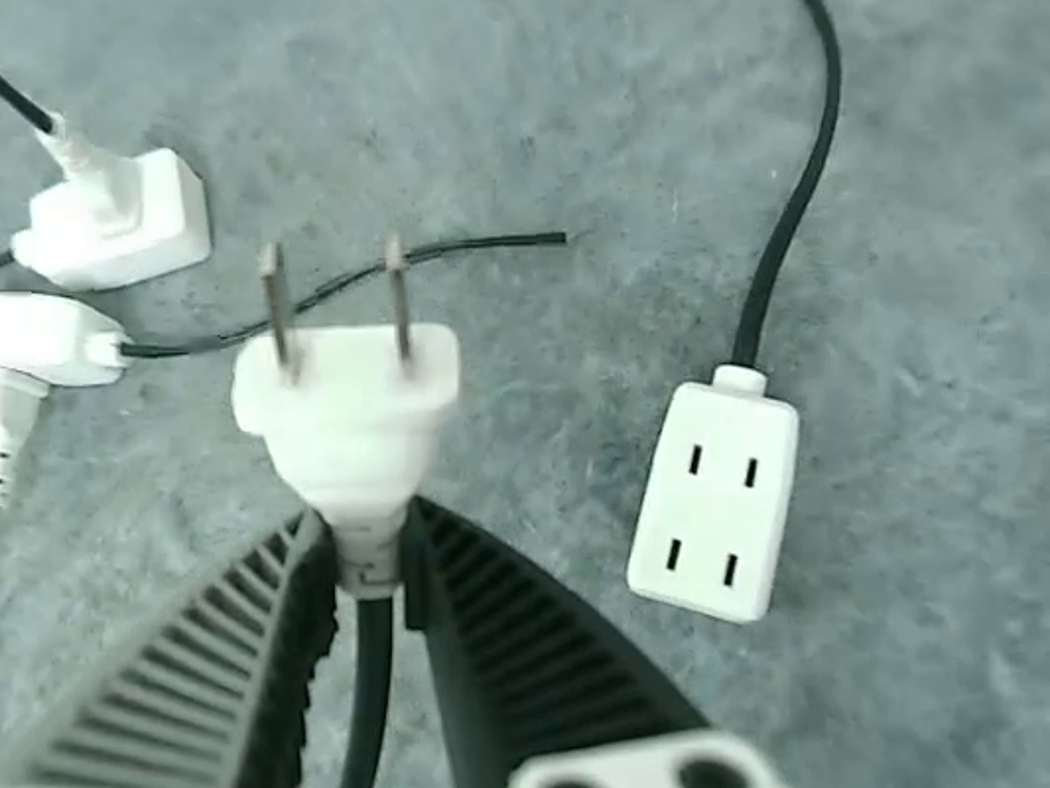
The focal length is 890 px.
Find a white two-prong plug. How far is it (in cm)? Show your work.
Pixel: (347, 402)
Edges: (233, 383), (436, 434)
Apparent size = sqrt((436 - 233)^2 + (434 - 383)^2) = 209 px
Real size ≈ 2.3 cm
Depth = focal length * real size / apparent size = 890 * 2.3 / 209 = 9.8 cm
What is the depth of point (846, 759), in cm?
19.3
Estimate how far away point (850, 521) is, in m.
0.20
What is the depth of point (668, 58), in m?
0.25
